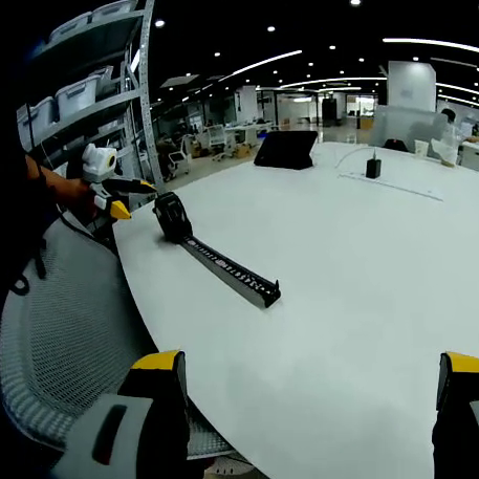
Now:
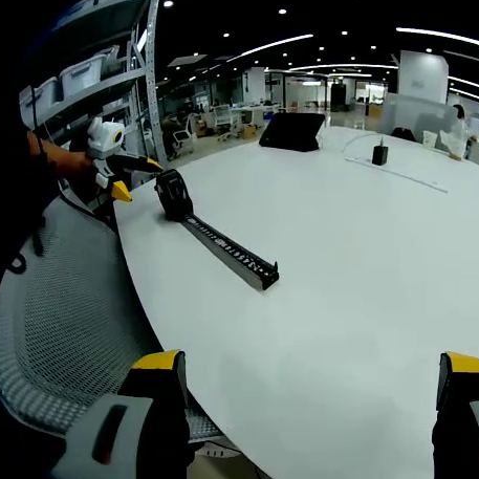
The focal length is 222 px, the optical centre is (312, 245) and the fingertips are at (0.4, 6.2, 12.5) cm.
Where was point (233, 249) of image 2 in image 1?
[234, 270]
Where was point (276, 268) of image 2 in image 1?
[277, 286]
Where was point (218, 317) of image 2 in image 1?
[222, 335]
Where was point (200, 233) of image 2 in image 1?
[200, 254]
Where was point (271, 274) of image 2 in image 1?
[273, 292]
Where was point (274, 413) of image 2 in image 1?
[279, 423]
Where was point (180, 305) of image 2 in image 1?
[183, 324]
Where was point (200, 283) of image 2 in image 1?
[203, 303]
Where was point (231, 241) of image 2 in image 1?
[231, 262]
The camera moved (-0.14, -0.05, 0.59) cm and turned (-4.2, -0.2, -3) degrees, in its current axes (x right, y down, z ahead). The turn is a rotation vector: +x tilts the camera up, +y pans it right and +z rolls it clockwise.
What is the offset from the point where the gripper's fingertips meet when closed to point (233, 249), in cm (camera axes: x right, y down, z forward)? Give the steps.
Same point in image 1: (234, 270)
Lens distortion: small
Corrected for the turn = (234, 270) rotated by (4.2, 0.2, 3) degrees = (234, 250)
Parallax in x = 234 - 233 = 1 px, too small to triangulate
Depth ≈ 26.7 cm
Right of the camera ≈ -10.0 cm
Down from the camera ≈ 0.6 cm
From the fingertips = (right, down, depth) - fingertips = (-10.0, 0.6, 26.7) - (0.4, 6.2, 12.5) = (-10.4, -5.6, 14.2) cm
Between the fingers? no
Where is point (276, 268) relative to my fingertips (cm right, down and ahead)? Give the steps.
Same point in image 1: (277, 286)
Lens distortion: small
Corrected for the turn = (277, 286) rotated by (4.2, 0.2, 3) degrees = (277, 268)
Parallax in x = 277 - 276 = 1 px, too small to triangulate
Depth ≈ 23.6 cm
Right of the camera ≈ -4.0 cm
Down from the camera ≈ 2.6 cm
From the fingertips = (right, down, depth) - fingertips = (-4.0, 2.6, 23.6) - (0.4, 6.2, 12.5) = (-4.4, -3.6, 11.1) cm
Between the fingers? no
